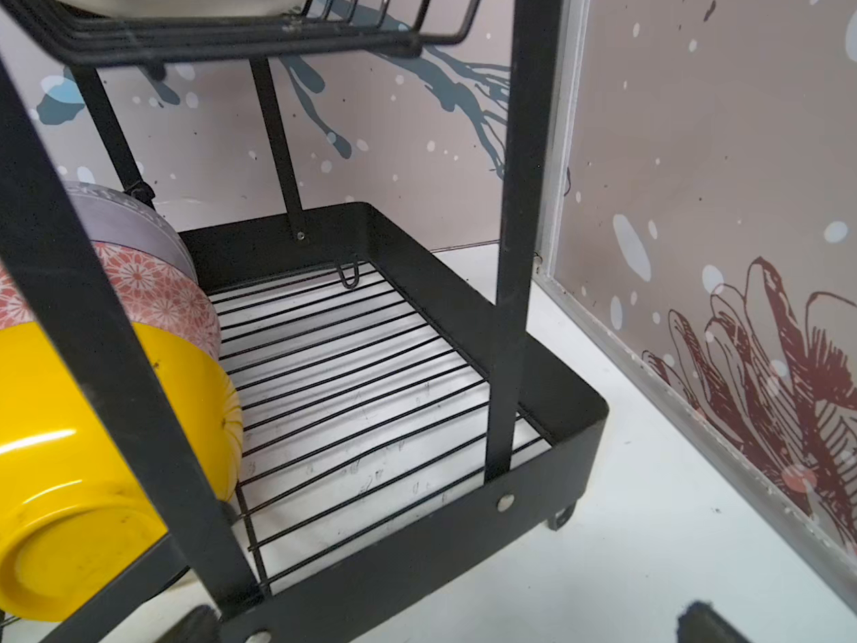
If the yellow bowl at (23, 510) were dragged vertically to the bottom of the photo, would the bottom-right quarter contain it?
no
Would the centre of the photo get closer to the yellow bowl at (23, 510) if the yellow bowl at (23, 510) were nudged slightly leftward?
no
